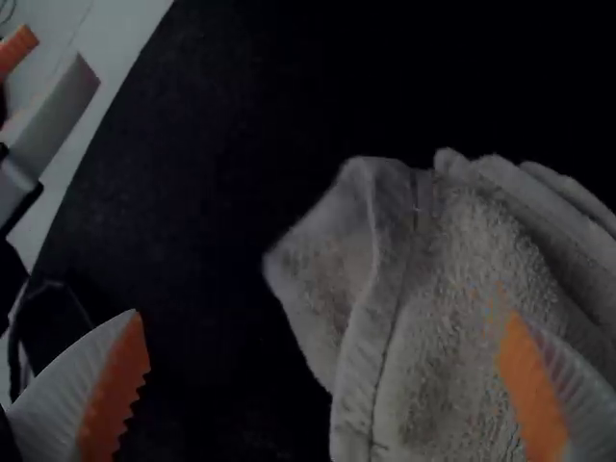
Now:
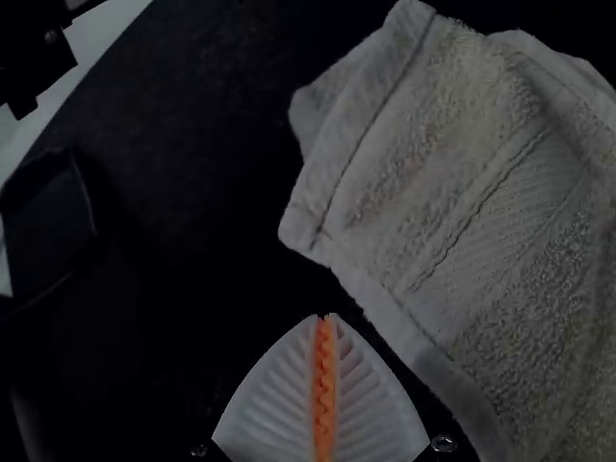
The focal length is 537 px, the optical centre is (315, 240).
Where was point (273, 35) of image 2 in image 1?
[239, 152]
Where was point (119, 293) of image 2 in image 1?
[151, 428]
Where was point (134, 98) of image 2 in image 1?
[117, 227]
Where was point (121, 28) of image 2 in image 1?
[88, 142]
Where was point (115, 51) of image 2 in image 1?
[88, 170]
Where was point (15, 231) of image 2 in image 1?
[38, 360]
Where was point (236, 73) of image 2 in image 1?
[210, 200]
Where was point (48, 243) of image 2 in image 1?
hidden
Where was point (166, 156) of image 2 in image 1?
[162, 293]
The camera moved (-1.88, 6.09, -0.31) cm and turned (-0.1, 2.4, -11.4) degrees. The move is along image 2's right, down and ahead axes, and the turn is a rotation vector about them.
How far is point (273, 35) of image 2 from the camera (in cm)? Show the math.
Same point in image 1: (239, 152)
Lens distortion: too large to triangulate
Depth by eye ~ 28.2 cm
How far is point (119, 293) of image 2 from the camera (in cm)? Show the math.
Same point in image 1: (151, 428)
Lens distortion: too large to triangulate
Depth by eye ~ 29.2 cm
